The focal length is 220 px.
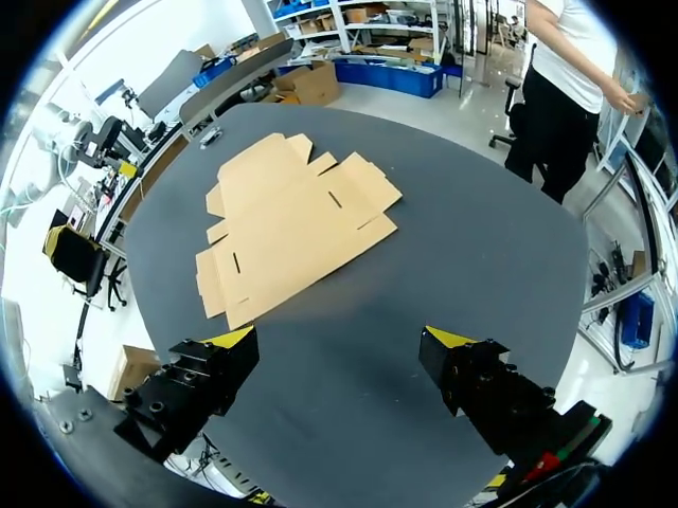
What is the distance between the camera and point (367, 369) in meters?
0.242

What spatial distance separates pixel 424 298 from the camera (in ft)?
0.860

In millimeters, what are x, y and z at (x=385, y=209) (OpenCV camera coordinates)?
(65, -68, 323)

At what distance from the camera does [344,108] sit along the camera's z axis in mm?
1736

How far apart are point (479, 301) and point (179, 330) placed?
0.490 m

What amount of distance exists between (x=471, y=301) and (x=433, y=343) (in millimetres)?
196

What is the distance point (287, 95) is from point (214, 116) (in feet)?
2.279

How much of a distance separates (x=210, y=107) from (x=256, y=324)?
2.029m

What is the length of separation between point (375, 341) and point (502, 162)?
63.06 inches

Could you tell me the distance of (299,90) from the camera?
1.533 metres

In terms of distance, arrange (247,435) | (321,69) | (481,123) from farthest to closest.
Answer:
(321,69), (481,123), (247,435)

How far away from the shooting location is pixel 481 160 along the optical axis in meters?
0.331

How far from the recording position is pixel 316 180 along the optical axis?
1.250 ft

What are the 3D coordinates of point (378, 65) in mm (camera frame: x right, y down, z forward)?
(370, -1882, 1602)

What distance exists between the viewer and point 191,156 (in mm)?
583

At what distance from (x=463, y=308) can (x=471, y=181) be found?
214 millimetres

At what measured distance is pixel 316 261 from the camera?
0.314m

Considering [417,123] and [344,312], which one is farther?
[417,123]

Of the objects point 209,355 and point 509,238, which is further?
point 509,238

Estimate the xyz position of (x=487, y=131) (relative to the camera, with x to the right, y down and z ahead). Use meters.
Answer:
(1.174, -0.985, 1.306)

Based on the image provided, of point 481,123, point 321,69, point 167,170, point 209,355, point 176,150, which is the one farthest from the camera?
point 321,69

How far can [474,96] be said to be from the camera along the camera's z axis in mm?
1543

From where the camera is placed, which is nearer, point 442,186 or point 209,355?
point 209,355
